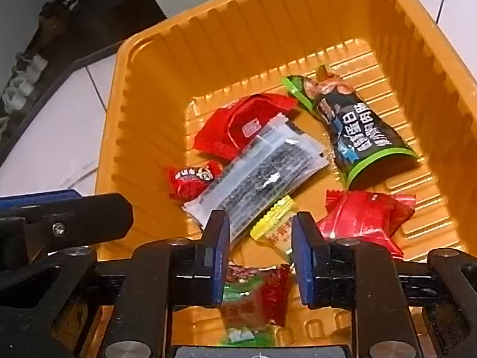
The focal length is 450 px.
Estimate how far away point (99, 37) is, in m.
2.374
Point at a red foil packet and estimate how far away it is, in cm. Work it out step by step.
Location: (235, 122)
Edge pixels: (204, 151), (274, 93)
Size in pixels = sqrt((274 - 204)**2 + (151 - 93)**2) = 91 px
Real size ~ 6.3 cm
Depth = focal length * real size / size in pixels = 450 * 6.3 / 91 = 31.2 cm
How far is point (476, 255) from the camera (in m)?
0.197
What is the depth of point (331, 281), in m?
0.094
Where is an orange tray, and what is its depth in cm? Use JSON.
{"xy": [342, 11], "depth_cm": 34.0}
